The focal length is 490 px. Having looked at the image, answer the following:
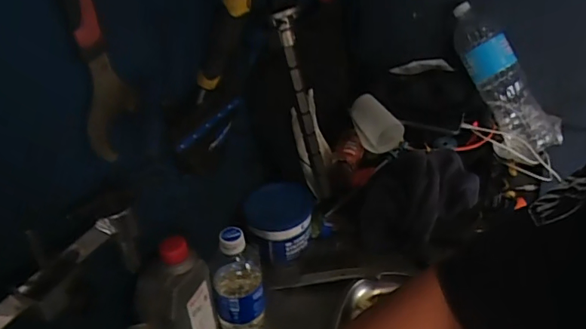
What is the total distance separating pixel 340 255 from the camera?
0.723 m

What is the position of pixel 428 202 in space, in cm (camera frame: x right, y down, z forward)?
(20.2, 5.7, 71.4)

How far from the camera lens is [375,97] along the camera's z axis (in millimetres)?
888

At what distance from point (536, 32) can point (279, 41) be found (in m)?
0.499

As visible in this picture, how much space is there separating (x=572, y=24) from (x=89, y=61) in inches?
31.73

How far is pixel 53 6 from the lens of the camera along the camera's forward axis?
0.419m

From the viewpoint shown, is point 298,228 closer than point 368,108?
Yes

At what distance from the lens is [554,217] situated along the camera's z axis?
11.63 inches

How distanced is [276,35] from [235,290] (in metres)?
0.344

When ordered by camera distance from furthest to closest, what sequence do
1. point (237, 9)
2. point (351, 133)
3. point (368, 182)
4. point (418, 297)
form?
point (351, 133) > point (368, 182) > point (237, 9) > point (418, 297)

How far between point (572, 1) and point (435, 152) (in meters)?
0.360

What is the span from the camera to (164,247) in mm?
560

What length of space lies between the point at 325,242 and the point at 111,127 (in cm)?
40.5

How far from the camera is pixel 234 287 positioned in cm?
67.2

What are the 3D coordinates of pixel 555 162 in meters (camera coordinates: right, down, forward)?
(0.540, -0.004, 0.969)

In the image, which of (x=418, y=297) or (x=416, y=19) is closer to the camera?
(x=418, y=297)

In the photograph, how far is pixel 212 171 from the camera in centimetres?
66.2

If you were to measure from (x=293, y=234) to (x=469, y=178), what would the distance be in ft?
0.954

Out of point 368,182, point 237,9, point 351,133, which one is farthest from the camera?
point 351,133

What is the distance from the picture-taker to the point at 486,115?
892 mm

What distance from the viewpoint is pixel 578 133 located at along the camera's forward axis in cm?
95.3

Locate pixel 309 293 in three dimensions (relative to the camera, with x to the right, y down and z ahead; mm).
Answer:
(25, 187, 706)
